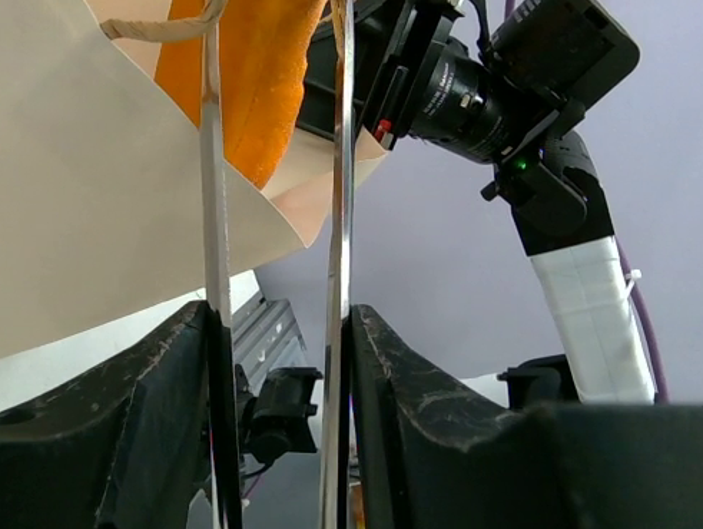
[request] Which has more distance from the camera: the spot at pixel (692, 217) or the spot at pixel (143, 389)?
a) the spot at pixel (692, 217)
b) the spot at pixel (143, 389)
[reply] a) the spot at pixel (692, 217)
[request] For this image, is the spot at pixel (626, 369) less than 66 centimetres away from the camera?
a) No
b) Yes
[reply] b) Yes
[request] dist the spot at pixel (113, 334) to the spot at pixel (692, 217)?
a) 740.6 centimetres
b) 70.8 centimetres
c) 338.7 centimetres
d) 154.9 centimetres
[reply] b) 70.8 centimetres
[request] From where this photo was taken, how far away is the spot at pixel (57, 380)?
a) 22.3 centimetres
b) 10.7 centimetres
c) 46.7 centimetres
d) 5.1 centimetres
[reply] c) 46.7 centimetres
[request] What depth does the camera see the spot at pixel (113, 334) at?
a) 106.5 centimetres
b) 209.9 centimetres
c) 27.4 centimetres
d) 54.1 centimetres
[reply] d) 54.1 centimetres
